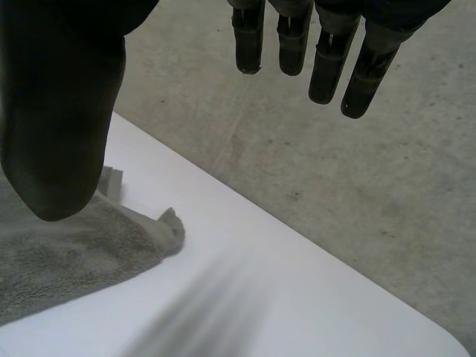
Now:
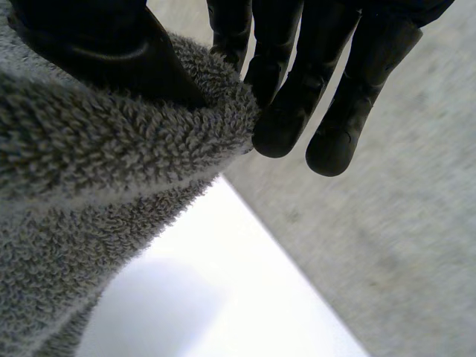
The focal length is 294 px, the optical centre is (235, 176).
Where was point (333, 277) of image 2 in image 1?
[347, 240]
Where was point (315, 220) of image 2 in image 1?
[315, 193]
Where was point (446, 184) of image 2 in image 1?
[419, 124]
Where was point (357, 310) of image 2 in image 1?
[377, 262]
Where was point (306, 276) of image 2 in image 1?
[322, 247]
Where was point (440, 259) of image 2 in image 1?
[434, 191]
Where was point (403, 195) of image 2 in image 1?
[386, 145]
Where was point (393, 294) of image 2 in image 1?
[404, 237]
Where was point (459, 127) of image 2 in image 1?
[414, 72]
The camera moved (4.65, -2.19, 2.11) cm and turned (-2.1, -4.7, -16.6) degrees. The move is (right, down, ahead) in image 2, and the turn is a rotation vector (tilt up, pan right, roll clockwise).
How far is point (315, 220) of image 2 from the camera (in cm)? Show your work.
Same point in image 1: (315, 193)
Lens distortion: small
Without the rotation = (315, 193) rotated by (2.1, 4.7, 16.6) degrees = (334, 209)
Shift in x = 334 - 315 = 19 px
Pixels from centre = 334 - 235 = 99 px
Depth = (focal length × move right - pixels from centre × move ahead) / shift = (294 × 4.65 - 99 × 2.11) / 19 = (1367.1 - 208.89) / 19 = 1158.21 / 19 = 61.0 cm
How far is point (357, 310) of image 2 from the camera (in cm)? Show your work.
Same point in image 1: (377, 262)
Lens distortion: small
Without the rotation = (377, 262) rotated by (2.1, 4.7, 16.6) degrees = (375, 295)
Shift in x = 375 - 357 = 18 px
Pixels from centre = 375 - 235 = 140 px
Depth = (focal length × move right - pixels from centre × move ahead) / shift = (294 × 4.65 - 140 × 2.11) / 18 = (1367.1 - 295.4) / 18 = 1071.7 / 18 = 59.5 cm
